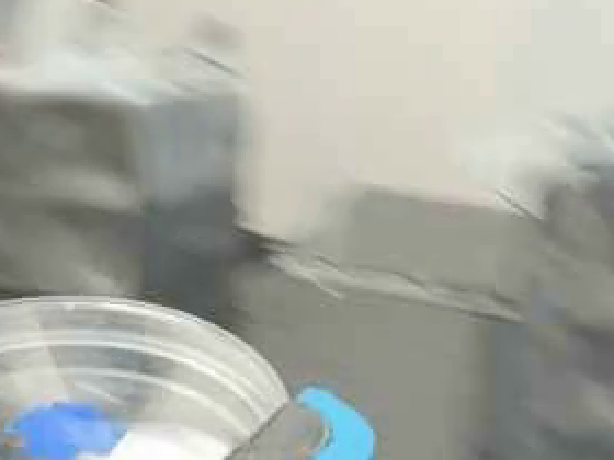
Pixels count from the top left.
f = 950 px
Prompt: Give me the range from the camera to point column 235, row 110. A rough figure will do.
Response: ~43 cm

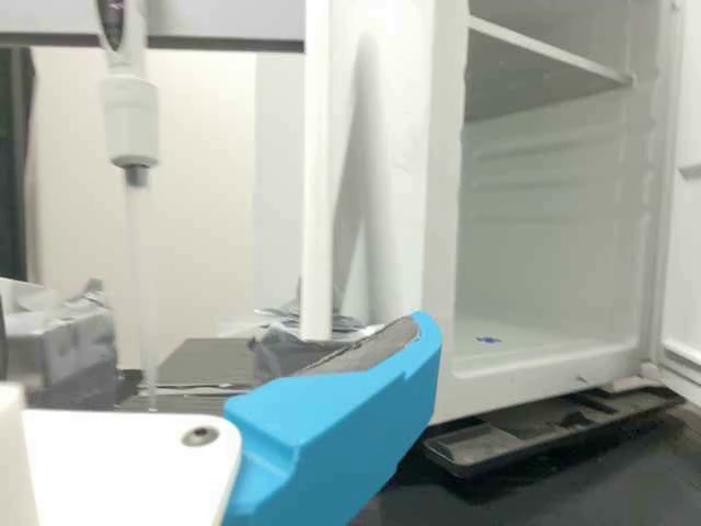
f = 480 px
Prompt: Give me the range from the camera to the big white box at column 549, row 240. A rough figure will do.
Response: ~61 cm

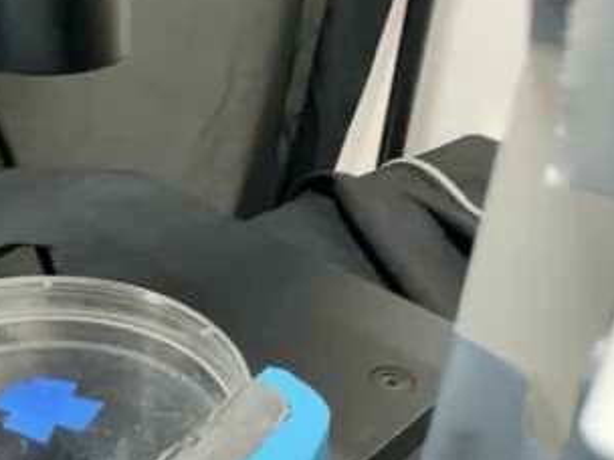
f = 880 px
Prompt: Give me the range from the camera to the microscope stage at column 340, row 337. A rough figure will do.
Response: ~26 cm

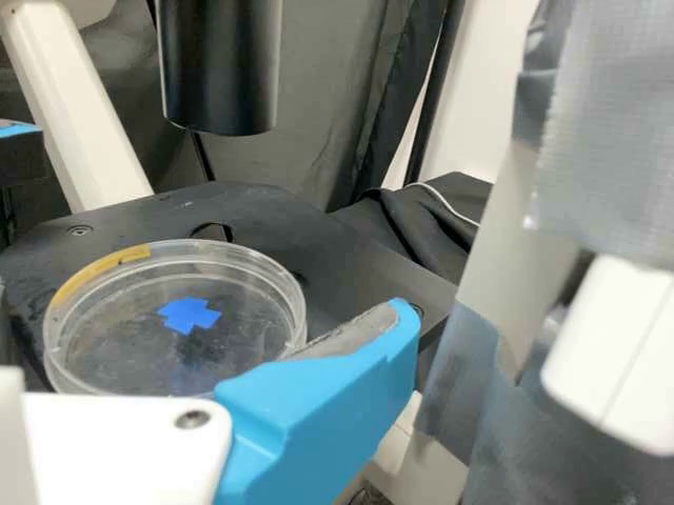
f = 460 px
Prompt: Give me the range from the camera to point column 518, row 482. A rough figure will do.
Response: ~11 cm

